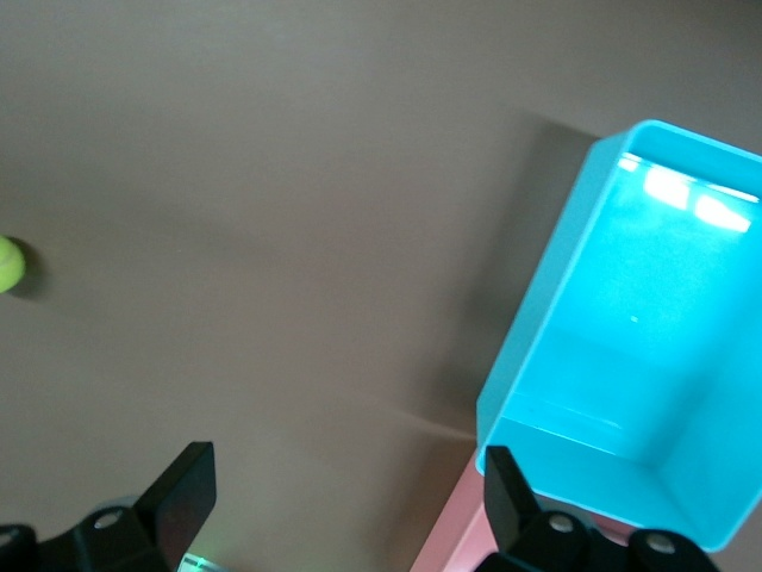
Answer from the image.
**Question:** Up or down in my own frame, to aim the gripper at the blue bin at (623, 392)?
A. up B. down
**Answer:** B

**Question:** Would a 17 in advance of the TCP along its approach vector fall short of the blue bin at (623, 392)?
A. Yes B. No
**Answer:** B

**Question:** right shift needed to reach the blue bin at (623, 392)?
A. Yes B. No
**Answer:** A

